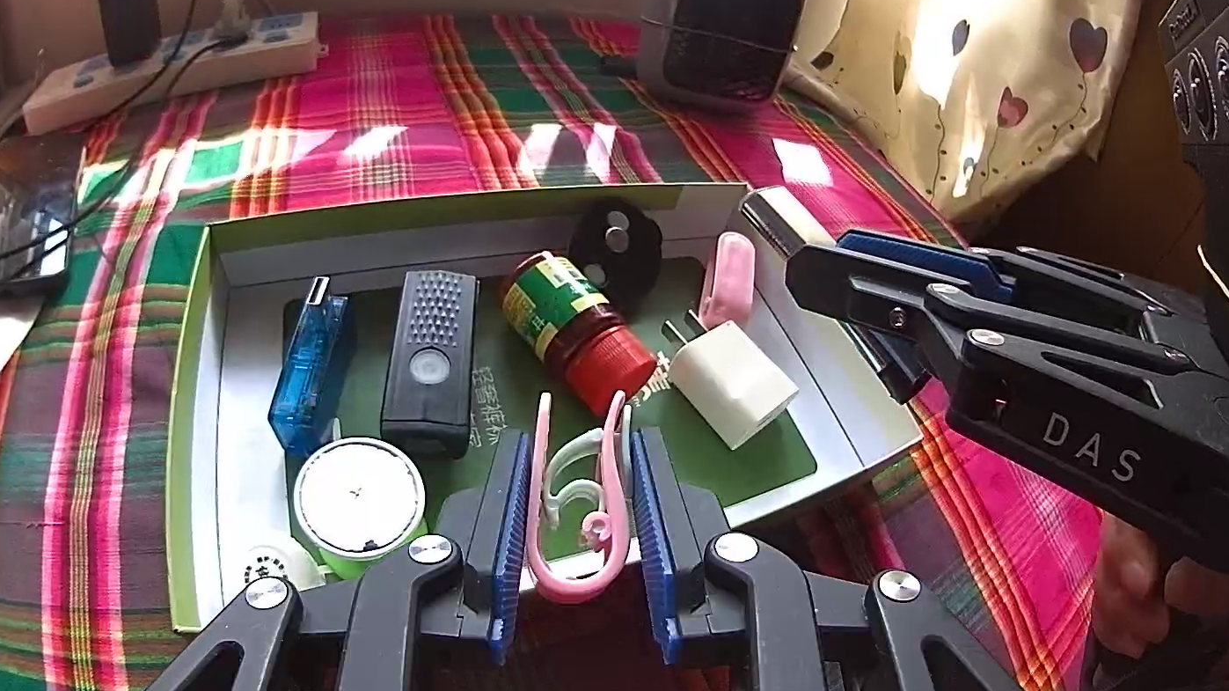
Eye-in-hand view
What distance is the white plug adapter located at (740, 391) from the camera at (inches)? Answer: 7.2in
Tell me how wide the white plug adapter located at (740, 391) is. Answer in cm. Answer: 4.1cm
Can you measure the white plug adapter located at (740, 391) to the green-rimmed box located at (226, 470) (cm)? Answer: 17.8cm
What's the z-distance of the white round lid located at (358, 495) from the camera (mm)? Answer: 122mm
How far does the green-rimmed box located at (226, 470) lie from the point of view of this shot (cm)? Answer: 14.5cm
